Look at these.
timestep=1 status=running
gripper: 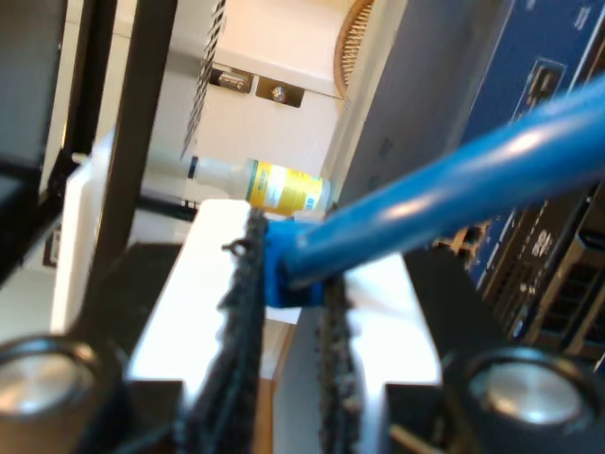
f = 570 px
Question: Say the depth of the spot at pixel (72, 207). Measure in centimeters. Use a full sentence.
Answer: From the viewpoint of this photo, the spot at pixel (72, 207) is 31.5 centimetres away.

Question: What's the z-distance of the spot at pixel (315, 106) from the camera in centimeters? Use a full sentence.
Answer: The spot at pixel (315, 106) sits 360.6 centimetres from the camera.

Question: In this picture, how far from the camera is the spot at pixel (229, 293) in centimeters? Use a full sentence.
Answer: The z-distance from the camera to the spot at pixel (229, 293) is 7.9 centimetres.

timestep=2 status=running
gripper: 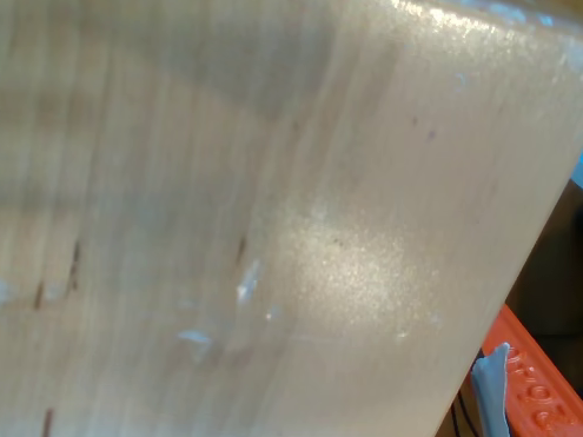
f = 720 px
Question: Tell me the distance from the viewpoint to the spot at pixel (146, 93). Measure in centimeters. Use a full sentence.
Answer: From the viewpoint of this photo, the spot at pixel (146, 93) is 9.2 centimetres away.

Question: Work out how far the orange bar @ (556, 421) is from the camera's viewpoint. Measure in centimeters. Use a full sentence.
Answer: From the lens, the orange bar @ (556, 421) is about 22.8 centimetres away.

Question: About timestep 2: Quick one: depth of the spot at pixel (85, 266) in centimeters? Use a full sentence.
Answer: The spot at pixel (85, 266) sits 10.3 centimetres from the camera.

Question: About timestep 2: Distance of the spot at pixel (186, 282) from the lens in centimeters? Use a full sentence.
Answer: The depth of the spot at pixel (186, 282) is 10.9 centimetres.

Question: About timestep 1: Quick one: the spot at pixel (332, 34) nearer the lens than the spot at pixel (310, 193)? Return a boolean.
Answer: False

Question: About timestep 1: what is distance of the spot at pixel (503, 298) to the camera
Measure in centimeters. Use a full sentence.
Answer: The z-distance from the camera to the spot at pixel (503, 298) is 34.1 centimetres.

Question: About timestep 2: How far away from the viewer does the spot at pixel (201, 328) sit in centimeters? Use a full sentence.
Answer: Looking through the camera, the spot at pixel (201, 328) is about 11.5 centimetres away.

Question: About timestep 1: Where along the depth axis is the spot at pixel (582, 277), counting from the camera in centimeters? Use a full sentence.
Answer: The scene depth at the spot at pixel (582, 277) is 33.1 centimetres.

